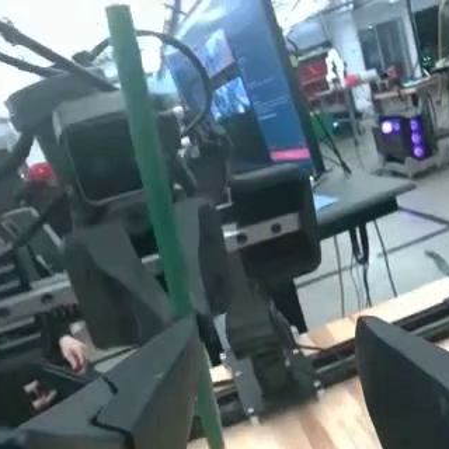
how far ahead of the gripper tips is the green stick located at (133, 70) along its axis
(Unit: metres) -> 0.041 metres
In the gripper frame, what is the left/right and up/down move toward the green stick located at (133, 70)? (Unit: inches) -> 1.5 inches to the left / 2.3 inches up
